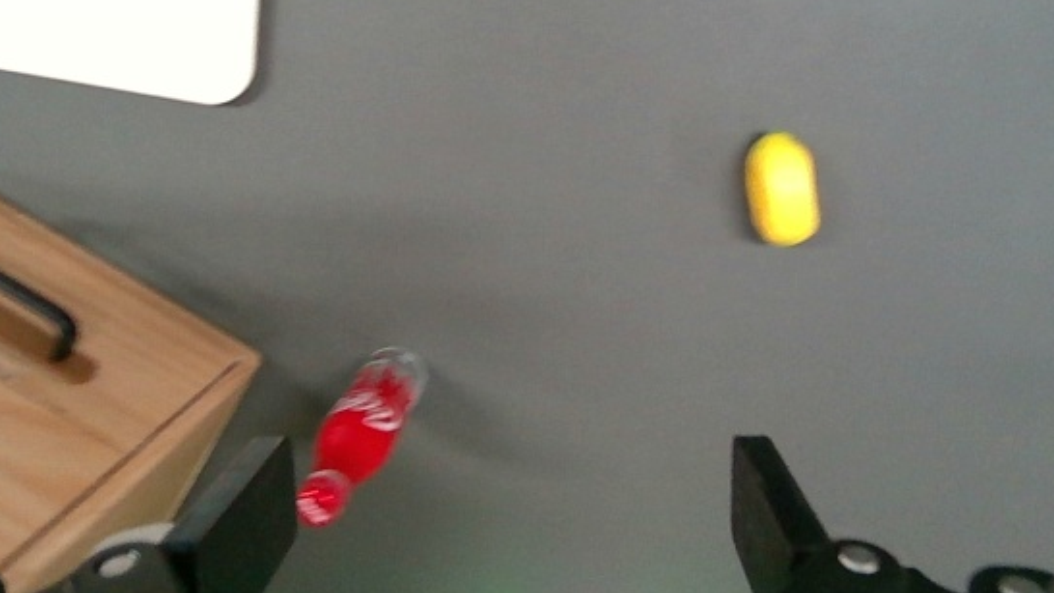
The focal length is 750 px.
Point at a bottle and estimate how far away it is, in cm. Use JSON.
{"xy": [360, 431], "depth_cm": 52.3}
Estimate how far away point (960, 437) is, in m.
0.63
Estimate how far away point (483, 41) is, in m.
0.57
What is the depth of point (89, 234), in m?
0.62
